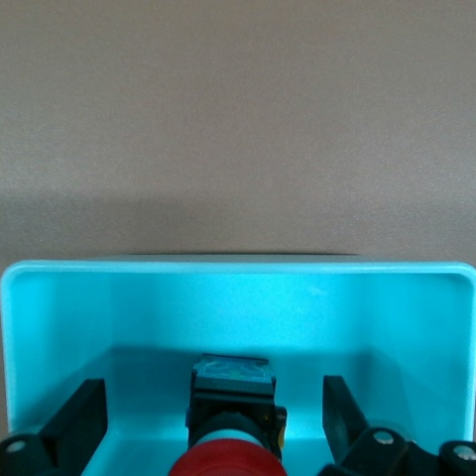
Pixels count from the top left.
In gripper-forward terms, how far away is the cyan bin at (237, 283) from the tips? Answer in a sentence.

The approach depth from the fingertips to the cyan bin at (237, 283) is about 31 millimetres.

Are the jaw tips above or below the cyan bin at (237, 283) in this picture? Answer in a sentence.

In the picture, the jaw tips are below the cyan bin at (237, 283).

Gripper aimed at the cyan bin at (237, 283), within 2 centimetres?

no

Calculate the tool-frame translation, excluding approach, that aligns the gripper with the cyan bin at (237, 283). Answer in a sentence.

The in-plane displacement from the gripper axis to the cyan bin at (237, 283) amounts to 9 millimetres to the right and 39 millimetres up.

